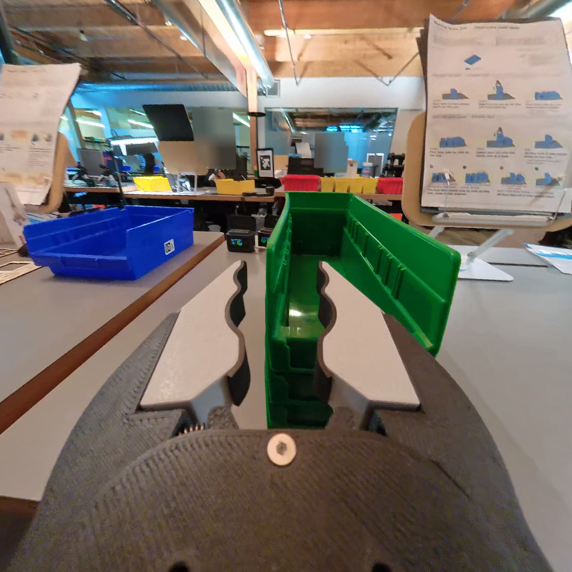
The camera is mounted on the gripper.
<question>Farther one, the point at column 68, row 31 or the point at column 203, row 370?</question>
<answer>the point at column 68, row 31</answer>
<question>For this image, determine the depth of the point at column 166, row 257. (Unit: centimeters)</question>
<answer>around 58.7 cm</answer>
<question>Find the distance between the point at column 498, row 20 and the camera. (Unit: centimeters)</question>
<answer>around 52.6 cm</answer>
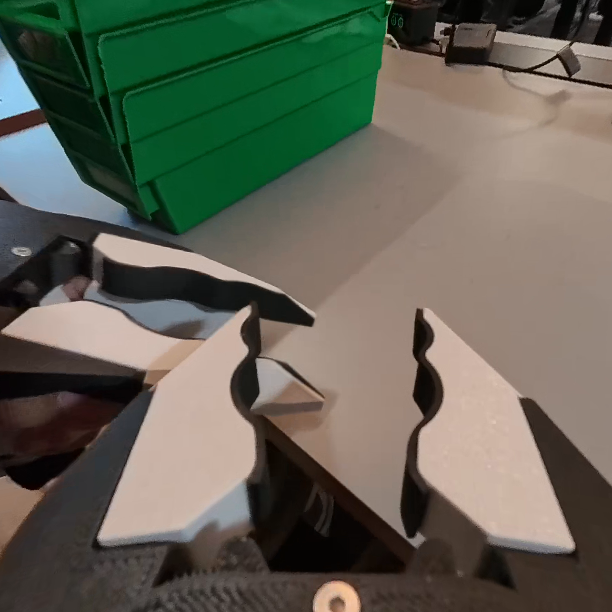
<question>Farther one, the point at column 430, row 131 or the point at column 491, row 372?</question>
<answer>the point at column 430, row 131</answer>
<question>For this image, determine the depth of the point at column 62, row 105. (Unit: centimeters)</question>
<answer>around 27.6 cm</answer>
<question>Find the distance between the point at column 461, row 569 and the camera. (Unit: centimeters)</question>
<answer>around 6.2 cm</answer>
